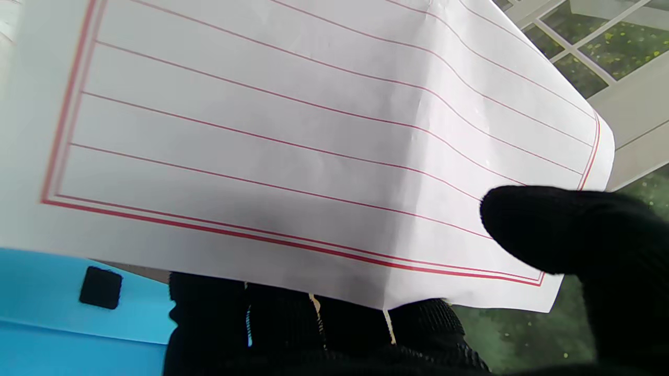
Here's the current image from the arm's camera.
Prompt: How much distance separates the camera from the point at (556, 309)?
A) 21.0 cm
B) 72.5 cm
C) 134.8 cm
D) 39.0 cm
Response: D) 39.0 cm

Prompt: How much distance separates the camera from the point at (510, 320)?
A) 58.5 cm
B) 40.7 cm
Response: B) 40.7 cm

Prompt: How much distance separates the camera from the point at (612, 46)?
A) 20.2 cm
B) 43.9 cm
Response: B) 43.9 cm

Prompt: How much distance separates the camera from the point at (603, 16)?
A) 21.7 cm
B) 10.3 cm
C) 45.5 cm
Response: C) 45.5 cm

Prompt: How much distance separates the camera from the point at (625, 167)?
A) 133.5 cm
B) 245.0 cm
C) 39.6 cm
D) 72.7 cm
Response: C) 39.6 cm

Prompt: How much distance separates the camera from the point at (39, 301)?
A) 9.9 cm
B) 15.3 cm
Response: B) 15.3 cm

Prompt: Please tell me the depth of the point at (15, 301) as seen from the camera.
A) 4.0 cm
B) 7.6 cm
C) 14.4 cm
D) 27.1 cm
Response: C) 14.4 cm

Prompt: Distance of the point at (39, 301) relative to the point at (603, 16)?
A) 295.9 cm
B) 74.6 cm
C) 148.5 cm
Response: B) 74.6 cm

